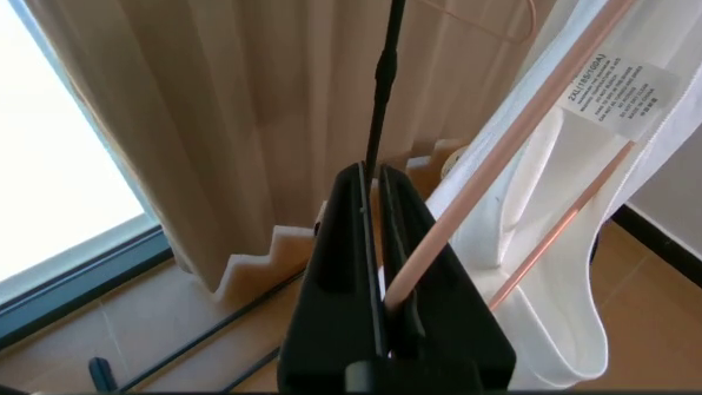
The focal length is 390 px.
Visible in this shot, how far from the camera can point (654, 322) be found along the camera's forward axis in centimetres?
125.7

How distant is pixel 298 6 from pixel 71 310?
44.39 inches

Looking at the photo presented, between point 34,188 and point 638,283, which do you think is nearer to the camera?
point 34,188

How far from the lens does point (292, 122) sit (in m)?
0.95

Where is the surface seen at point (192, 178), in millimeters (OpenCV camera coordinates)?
(-376, -45, 905)

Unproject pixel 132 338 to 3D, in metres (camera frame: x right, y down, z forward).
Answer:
(-0.647, 0.419, 1.124)

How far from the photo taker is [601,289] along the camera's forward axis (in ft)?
4.33

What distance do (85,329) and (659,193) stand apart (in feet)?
6.33

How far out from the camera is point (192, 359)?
3.605 feet

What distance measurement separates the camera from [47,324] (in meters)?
1.14

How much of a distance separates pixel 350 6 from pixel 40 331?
1.26 m

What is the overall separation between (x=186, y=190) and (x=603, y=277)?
4.496ft

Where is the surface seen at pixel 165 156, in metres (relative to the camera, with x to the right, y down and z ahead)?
(-0.390, -0.087, 0.800)

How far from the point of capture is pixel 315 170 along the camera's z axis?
3.655ft

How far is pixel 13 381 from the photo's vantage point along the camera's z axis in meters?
1.05

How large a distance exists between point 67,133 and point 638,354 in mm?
1753

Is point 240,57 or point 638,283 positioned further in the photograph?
point 638,283

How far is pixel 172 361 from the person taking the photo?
42.96 inches

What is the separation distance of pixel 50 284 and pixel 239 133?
2.744ft

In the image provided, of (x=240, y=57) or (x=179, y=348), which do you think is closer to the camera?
(x=240, y=57)

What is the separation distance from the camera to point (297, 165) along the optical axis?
42.63 inches
